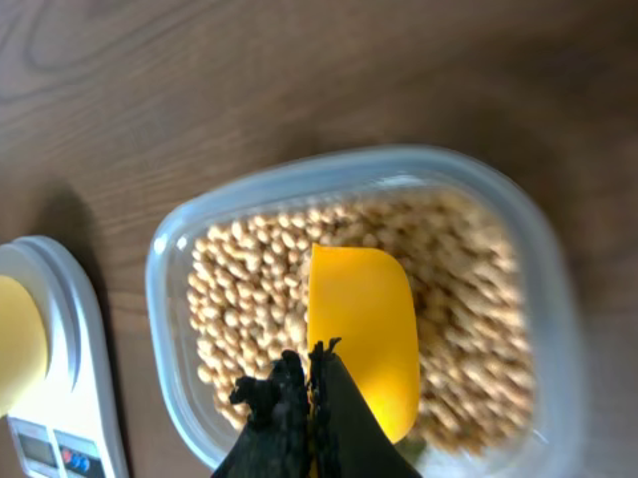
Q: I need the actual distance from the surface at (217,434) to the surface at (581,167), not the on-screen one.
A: ~185 mm
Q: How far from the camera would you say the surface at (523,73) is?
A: Its depth is about 175 mm.
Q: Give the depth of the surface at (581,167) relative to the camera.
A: Roughly 168 mm from the viewpoint.
